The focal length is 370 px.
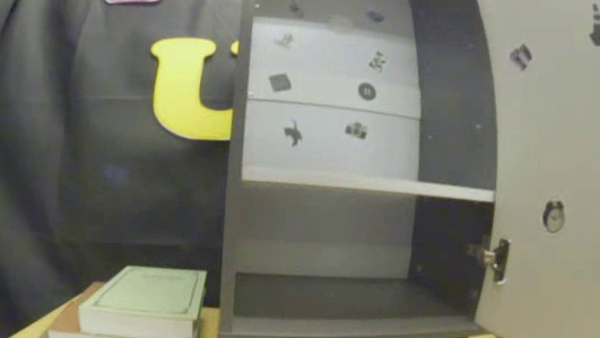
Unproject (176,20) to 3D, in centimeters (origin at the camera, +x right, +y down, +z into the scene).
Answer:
(-32.5, -48.9, 90.4)

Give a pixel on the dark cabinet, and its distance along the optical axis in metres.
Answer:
(340, 136), 0.742 metres

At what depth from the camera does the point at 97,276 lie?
76.6 centimetres

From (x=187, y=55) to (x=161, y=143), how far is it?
10.90 inches

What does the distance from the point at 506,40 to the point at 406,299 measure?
1.622 feet

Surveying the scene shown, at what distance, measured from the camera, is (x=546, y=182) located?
364mm

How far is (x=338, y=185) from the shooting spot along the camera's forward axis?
1.384 ft

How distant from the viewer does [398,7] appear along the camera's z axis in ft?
2.68

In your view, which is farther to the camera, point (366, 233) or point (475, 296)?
point (366, 233)

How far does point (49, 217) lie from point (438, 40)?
1.02 m

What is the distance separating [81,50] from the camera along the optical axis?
815 millimetres

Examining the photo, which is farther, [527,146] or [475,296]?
[475,296]

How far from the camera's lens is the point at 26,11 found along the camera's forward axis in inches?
30.10

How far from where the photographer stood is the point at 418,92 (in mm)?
785

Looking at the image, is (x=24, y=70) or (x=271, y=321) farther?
(x=24, y=70)

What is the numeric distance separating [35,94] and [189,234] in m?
0.60

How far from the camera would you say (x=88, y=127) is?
79.0cm

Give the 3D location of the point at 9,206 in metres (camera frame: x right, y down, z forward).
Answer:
(-0.741, 0.080, 0.704)
